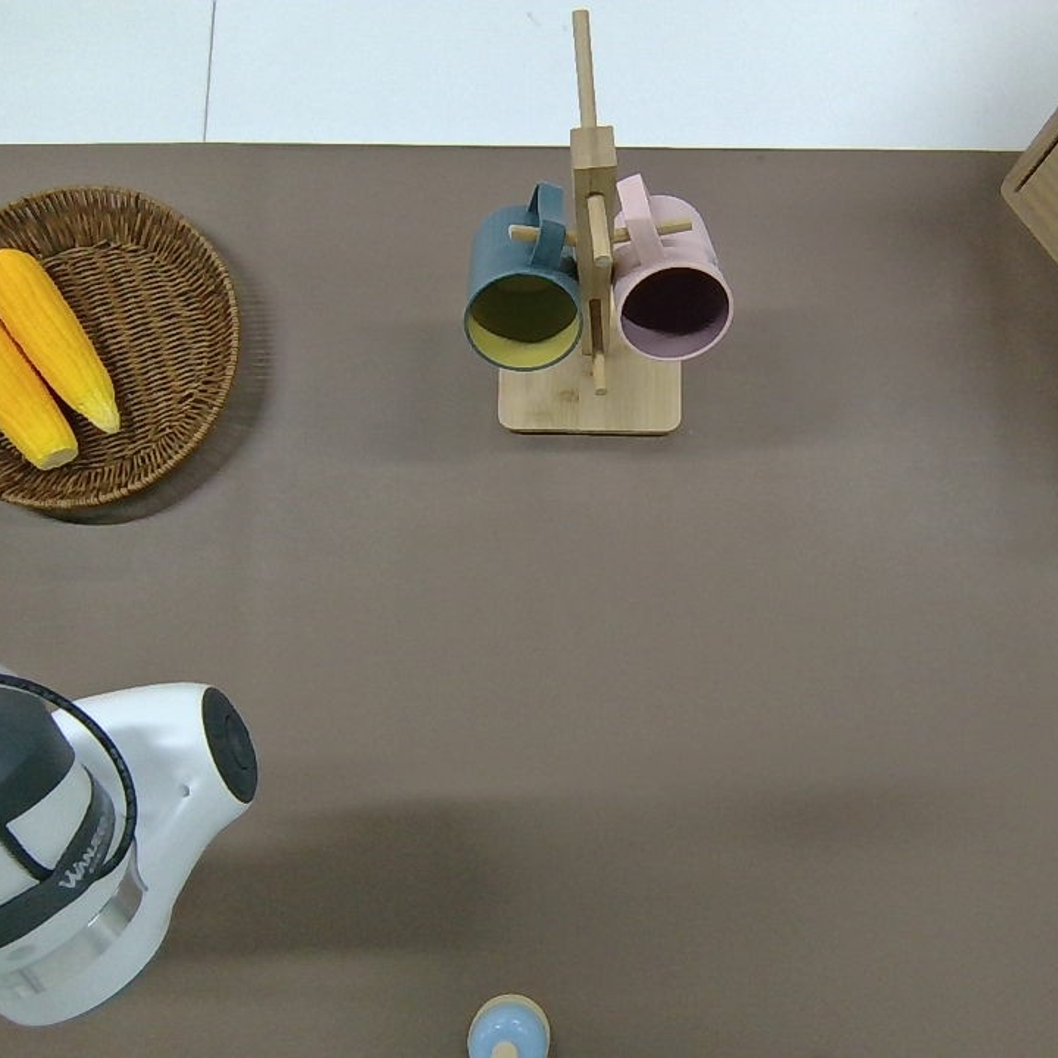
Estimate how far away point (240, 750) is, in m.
0.568
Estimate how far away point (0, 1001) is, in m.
0.477
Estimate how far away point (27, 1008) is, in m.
0.479
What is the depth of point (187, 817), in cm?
53.1
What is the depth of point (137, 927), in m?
0.498
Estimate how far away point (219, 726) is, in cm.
55.5
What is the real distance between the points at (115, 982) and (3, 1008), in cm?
4.9
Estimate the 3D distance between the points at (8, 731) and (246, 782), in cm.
14.4
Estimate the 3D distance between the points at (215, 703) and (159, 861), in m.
0.088
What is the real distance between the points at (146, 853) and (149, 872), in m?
0.009
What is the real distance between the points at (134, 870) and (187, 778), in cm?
5.3
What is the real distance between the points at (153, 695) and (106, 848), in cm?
10.0
